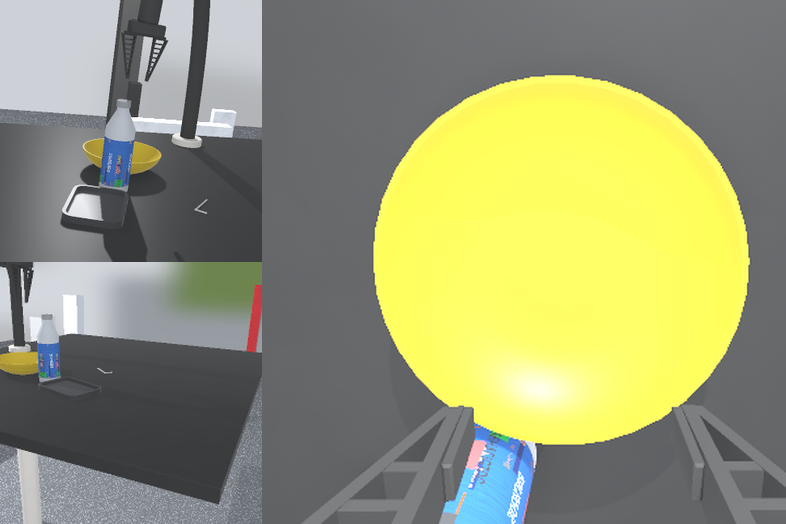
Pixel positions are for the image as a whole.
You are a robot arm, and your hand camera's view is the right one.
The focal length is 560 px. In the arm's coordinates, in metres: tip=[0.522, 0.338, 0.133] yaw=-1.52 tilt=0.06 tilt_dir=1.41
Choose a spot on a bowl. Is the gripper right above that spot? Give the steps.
Bowl: pixel (561, 259)
Where the gripper would land: (591, 247)
Error right in the image ≈ -0.018 m
Error up in the image ≈ -0.008 m
Image right, in the arm's axes = (cos(yaw), sin(yaw)) = (cos(-1.52), sin(-1.52)) = (0.051, -0.999)
Image up, in the arm's axes = (-sin(yaw), cos(yaw)) = (0.999, 0.051)
Move = error right × image right + error up × image up = -0.018 × (0.051, -0.999) + (-0.008) × (0.999, 0.051) = (-0.009, 0.018) m
Goal = tip + move = (0.522, 0.338) + (-0.009, 0.018) = (0.513, 0.356) m
Length of the move = √((-0.009)² + 0.018²) = 0.02012 m
Lined up (within 0.02 m)? 0.02012 ≥ 0.02, so no
